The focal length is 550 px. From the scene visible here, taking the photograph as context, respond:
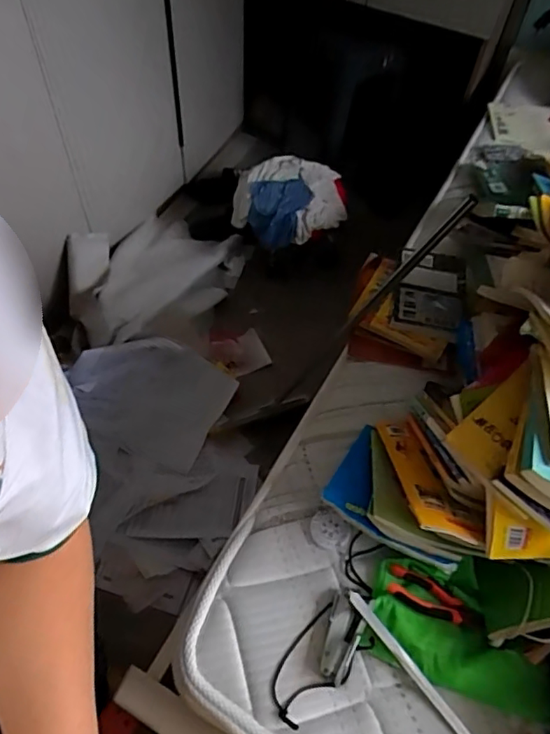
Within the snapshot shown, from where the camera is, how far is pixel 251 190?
5.311ft

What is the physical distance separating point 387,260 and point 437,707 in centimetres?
81.9

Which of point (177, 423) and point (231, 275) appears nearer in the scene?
point (177, 423)

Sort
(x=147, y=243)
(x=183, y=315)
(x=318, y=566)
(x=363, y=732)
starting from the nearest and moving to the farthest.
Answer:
(x=363, y=732), (x=318, y=566), (x=183, y=315), (x=147, y=243)

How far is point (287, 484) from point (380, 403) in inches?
9.36

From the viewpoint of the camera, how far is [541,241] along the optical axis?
1146 mm

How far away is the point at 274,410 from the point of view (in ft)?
4.622

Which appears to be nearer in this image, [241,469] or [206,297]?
[241,469]

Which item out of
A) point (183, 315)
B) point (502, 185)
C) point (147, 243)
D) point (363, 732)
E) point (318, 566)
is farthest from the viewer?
point (147, 243)

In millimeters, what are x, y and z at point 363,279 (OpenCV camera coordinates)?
(200, -196, 1232)

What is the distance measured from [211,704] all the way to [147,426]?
77.9cm

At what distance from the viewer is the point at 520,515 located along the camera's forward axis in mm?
704

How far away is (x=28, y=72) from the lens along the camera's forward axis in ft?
4.009

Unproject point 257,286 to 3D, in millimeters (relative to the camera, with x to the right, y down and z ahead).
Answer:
(-52, -247, 1669)

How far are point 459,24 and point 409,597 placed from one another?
1.446m

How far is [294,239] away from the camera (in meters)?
1.625

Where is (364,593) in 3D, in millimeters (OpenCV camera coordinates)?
(134, 336, 812)

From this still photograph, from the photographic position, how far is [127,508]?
1.327 metres

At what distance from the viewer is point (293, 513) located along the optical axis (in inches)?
34.53

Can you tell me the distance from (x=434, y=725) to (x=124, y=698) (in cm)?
46.6

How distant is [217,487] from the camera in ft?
4.487

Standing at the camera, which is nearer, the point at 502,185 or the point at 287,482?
the point at 287,482

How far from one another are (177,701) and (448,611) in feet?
1.448
